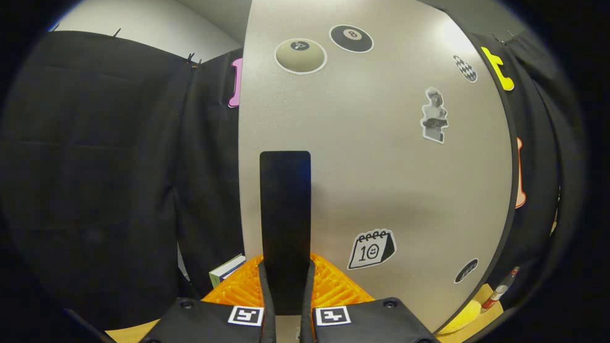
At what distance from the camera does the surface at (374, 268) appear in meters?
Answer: Depth: 0.159m.
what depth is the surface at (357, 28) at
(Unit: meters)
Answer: I'd estimate 0.159m.
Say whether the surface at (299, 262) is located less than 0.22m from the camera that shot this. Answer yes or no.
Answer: yes
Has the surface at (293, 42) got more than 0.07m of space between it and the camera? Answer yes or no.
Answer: yes
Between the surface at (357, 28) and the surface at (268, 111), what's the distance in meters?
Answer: Roughly 0.150m.
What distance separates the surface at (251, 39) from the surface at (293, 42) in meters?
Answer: approx 0.042m
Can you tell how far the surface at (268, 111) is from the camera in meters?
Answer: Somewhere near 0.157m.
